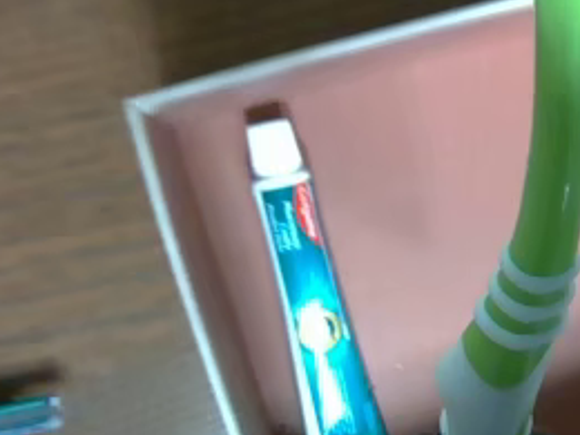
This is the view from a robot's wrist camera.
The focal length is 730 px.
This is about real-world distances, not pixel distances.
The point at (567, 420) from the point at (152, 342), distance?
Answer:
Approximately 17.1 centimeters.
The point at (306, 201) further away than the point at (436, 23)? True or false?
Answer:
True.
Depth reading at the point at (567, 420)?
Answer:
Approximately 29.2 centimeters.
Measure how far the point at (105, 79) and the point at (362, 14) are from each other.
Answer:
Approximately 9.7 centimeters.
